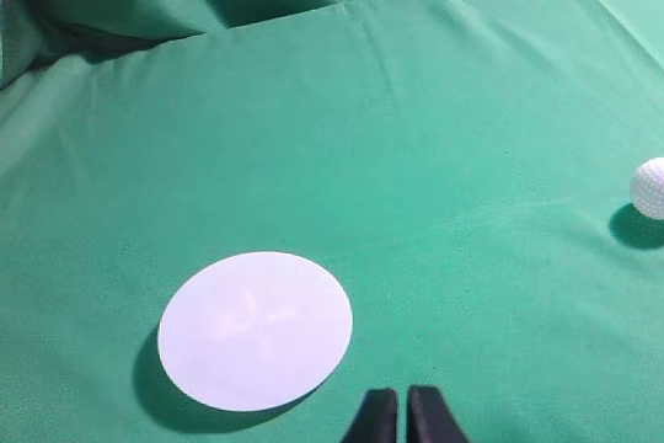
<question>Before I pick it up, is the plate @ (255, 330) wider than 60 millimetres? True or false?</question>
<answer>true</answer>
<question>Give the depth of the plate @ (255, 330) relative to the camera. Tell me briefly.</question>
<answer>Somewhere near 378 millimetres.</answer>
